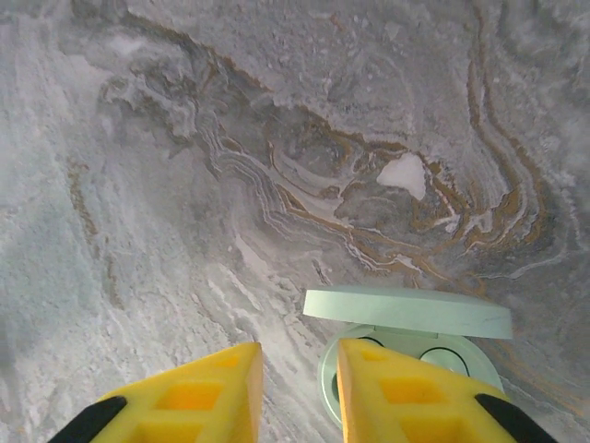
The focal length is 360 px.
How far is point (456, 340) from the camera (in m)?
0.114
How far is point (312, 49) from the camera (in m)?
0.190
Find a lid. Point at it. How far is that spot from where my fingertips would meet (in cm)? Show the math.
Where the fingertips would meet: pixel (300, 358), depth ≈ 9.3 cm
Lid: pixel (415, 309), depth ≈ 8.9 cm
Forward = object depth − fingertip depth = 8.9 − 9.3 = -0.4 cm
Right of the fingertips ≈ 2.9 cm
Down from the fingertips ≈ -1.4 cm
Total distance = √(forward² + right² + down²) = √((-0.4)² + 2.9² + (-1.4)²) = 3.2 cm
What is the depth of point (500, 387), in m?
0.109
